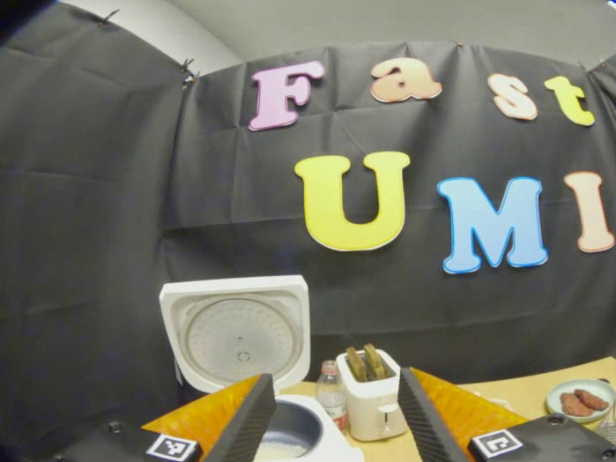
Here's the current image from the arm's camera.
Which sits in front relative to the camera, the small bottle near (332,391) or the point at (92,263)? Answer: small bottle near (332,391)
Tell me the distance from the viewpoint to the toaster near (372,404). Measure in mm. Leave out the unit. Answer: 450
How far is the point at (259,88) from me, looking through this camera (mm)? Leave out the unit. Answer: 1017
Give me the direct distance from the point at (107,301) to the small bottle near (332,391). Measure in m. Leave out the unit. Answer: 0.713
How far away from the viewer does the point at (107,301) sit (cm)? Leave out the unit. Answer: 68.5
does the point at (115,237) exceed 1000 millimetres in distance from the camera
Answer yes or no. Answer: no
